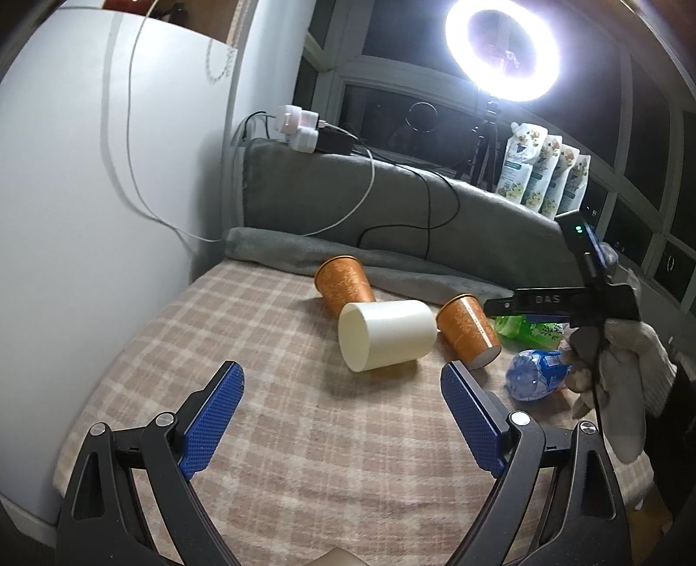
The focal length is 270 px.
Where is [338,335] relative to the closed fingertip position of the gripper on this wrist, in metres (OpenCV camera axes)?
(-0.006, 0.021, 0.203)

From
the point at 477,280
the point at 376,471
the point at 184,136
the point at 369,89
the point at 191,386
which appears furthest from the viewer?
the point at 369,89

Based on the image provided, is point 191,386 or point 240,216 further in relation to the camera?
point 240,216

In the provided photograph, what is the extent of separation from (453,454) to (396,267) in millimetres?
308

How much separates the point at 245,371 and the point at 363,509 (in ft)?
0.576

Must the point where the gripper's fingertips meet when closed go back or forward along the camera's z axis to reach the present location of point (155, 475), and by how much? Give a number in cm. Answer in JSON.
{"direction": "back", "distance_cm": 8.7}

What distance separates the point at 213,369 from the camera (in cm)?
24.6

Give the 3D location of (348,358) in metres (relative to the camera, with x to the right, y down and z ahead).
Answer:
(0.006, 0.075, 0.289)

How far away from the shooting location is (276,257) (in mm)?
427

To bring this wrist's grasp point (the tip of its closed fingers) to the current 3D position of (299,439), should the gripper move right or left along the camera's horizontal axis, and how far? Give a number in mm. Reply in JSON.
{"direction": "left", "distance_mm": 37}

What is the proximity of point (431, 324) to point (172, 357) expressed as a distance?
29.0 cm

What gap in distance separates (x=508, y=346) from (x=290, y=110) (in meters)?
0.515

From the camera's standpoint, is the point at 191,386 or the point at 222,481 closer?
the point at 222,481

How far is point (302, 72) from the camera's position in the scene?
0.751 meters

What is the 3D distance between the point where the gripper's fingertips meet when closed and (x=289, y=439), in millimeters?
126

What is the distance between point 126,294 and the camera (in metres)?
0.274

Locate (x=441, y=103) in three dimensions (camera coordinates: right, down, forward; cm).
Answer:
(42.6, -80.9, 90.1)

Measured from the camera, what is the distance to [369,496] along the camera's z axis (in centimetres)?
16.6

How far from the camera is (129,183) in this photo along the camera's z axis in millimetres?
233

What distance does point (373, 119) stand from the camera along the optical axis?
100.8 cm

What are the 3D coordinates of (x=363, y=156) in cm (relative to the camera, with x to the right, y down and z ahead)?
(3.4, -22.4, 41.3)

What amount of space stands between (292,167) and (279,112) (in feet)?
0.343

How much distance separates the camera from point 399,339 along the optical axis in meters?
0.263

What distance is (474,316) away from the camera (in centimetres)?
31.2

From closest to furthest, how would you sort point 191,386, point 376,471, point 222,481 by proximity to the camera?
point 222,481 → point 376,471 → point 191,386

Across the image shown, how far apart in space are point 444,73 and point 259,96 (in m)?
0.878

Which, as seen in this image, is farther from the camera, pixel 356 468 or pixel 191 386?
pixel 191 386
